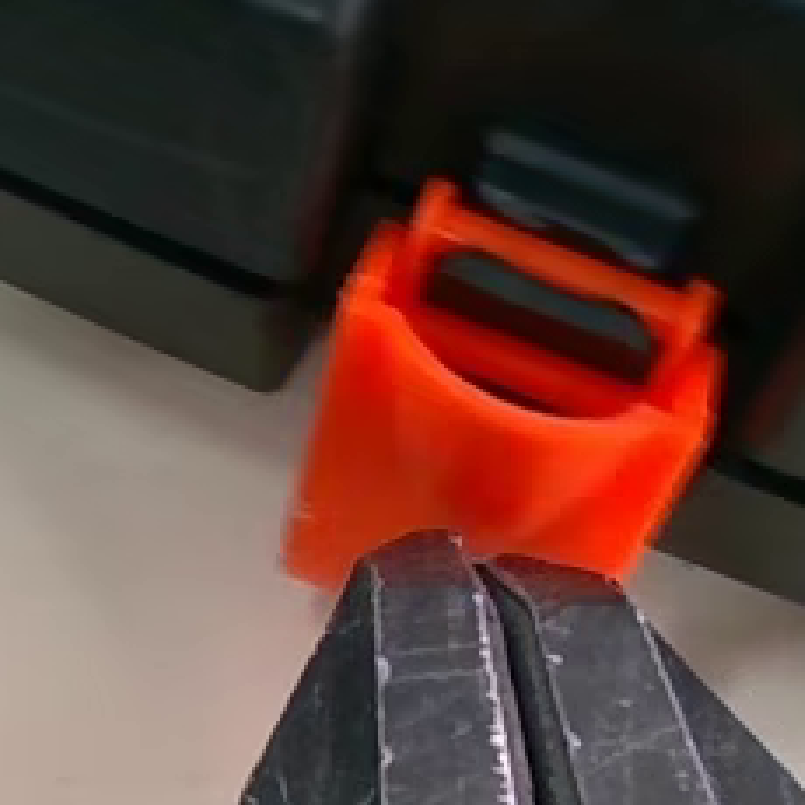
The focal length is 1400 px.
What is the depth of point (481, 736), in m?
0.068
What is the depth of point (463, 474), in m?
0.096
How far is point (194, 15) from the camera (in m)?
0.081
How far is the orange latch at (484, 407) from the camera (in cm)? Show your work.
Actual size ≈ 2.6 cm
Edges: (328, 371), (703, 458)
Size in the image = √((703 − 328)² + (458 − 371)²) = 385 px
Depth = focal length × actual size ÷ size in the image = 1400 × 2.6 ÷ 385 = 9.5 cm
